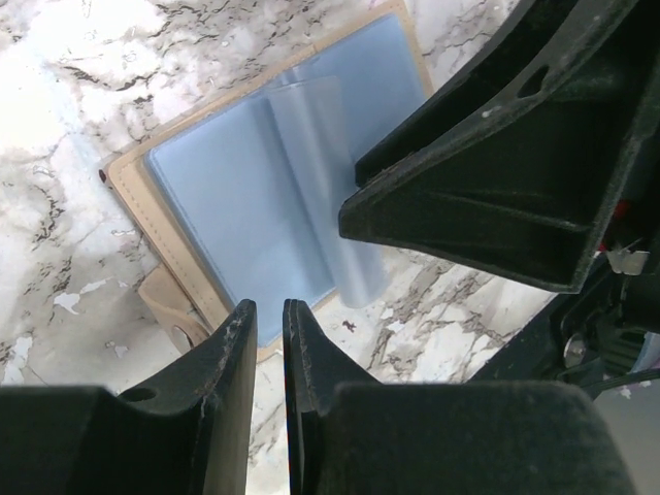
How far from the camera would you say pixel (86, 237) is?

0.152 m

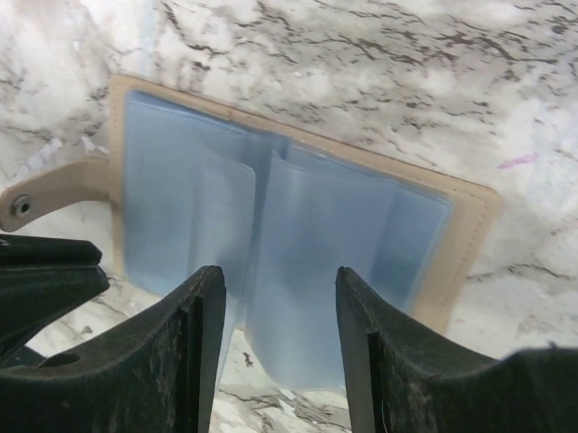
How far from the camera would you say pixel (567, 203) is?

0.136 m

